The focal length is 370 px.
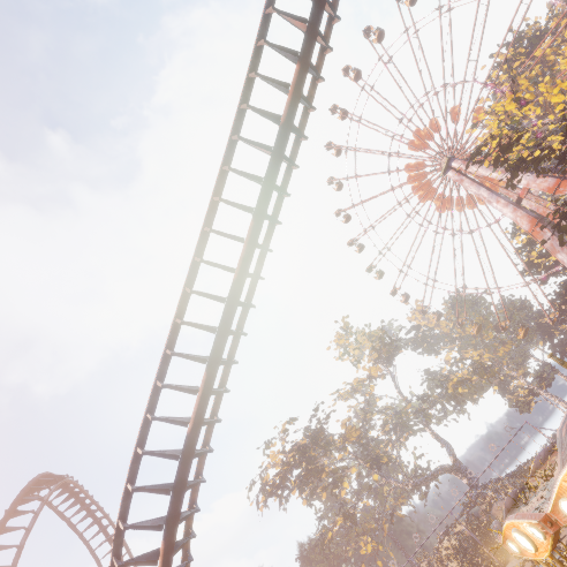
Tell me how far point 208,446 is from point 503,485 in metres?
48.1

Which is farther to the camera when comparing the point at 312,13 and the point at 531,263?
the point at 531,263

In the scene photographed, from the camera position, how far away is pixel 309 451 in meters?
44.0

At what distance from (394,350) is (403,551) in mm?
38359

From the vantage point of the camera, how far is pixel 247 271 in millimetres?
10449

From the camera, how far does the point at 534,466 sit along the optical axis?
10683 mm

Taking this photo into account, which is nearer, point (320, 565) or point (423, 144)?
point (423, 144)

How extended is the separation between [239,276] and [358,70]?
170ft

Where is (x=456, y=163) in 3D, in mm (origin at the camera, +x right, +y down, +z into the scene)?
(19899, -13969, 42431)

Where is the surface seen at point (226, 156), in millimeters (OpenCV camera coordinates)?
(-1638, -3641, 10369)

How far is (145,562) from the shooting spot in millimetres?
9975

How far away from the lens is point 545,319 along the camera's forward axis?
2669 inches

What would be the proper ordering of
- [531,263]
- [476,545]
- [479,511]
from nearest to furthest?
[476,545], [479,511], [531,263]

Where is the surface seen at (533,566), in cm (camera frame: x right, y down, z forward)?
(1852, 2099, 2824)

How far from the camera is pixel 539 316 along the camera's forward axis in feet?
223

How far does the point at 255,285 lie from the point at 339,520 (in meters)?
48.1

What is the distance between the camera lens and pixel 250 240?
1034 cm

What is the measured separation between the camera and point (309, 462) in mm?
47140

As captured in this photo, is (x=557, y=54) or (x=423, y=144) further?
(x=557, y=54)

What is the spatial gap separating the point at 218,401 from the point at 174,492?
2699mm

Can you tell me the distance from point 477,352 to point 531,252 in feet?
91.0

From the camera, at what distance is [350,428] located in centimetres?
4844

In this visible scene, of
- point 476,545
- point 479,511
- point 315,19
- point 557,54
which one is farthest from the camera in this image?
point 557,54
